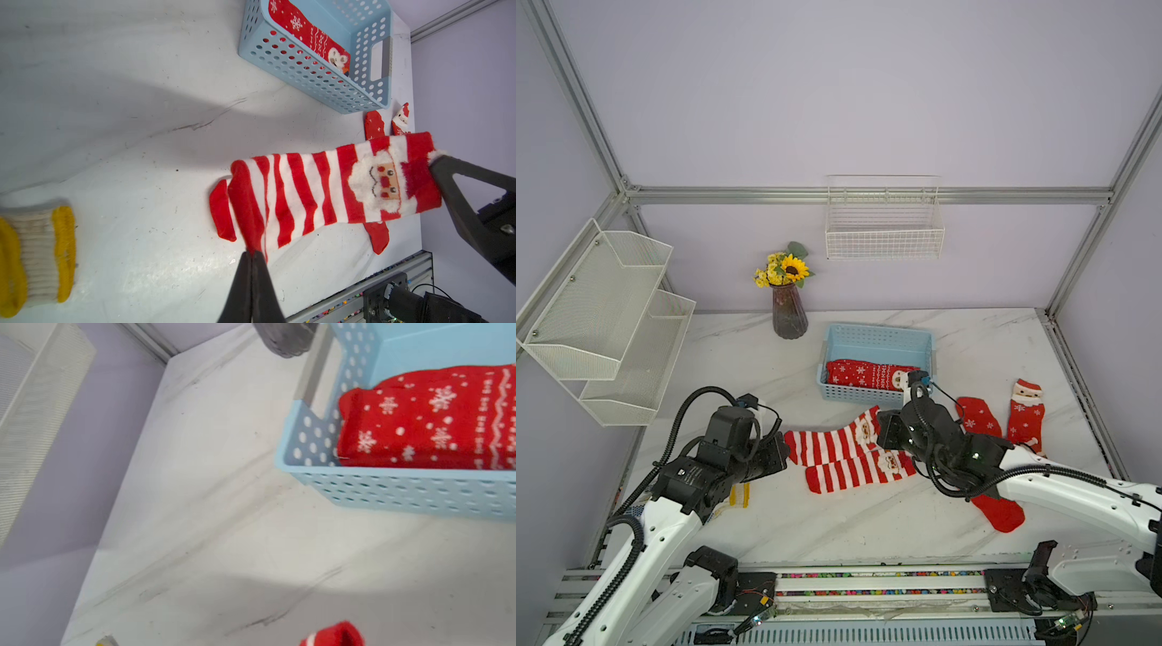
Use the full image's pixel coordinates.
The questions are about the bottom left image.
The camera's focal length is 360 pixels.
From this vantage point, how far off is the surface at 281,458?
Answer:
Around 11.7in.
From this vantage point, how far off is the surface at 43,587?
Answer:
Around 23.3in.
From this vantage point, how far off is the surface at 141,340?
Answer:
Around 29.5in.
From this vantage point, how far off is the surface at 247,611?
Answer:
Around 14.2in.
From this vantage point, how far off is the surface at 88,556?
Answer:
Around 25.1in.
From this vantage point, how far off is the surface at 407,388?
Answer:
Around 12.9in.
